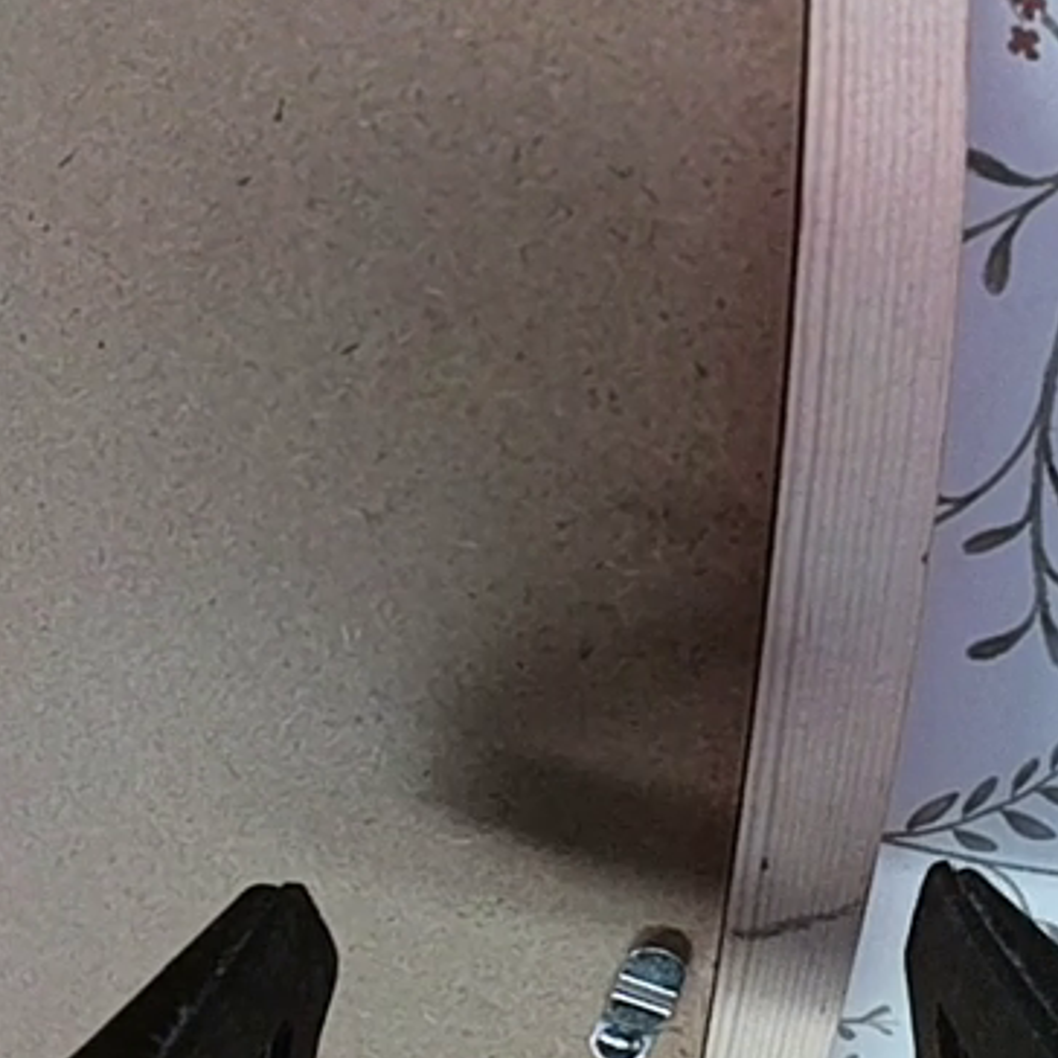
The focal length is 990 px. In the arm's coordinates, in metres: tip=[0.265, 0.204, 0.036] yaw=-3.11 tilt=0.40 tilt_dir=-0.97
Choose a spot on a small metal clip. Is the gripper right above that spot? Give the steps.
Small metal clip: pixel (655, 972)
Going straight down, the gripper lands at: (651, 834)
Offset right in the picture ≈ 0.001 m
Offset up in the picture ≈ -0.021 m
Picture right, in the arm's axes = (cos(yaw), sin(yaw)) = (cos(-3.11), sin(-3.11)) = (-1.000, -0.032)
Picture up, in the arm's axes = (-sin(yaw), cos(yaw)) = (0.032, -1.000)
Move = offset right · picture right + offset up · picture up = 0.001 · (-1.000, -0.032) + (-0.021) · (0.032, -1.000) = (-0.002, 0.021) m
New position = tip + move = (0.265, 0.204) + (-0.002, 0.021) = (0.263, 0.225) m
Distance to move = √((-0.002)² + 0.021²) = 0.021 m
Lined up (within 0.02 m)? 0.021 ≥ 0.02, so no
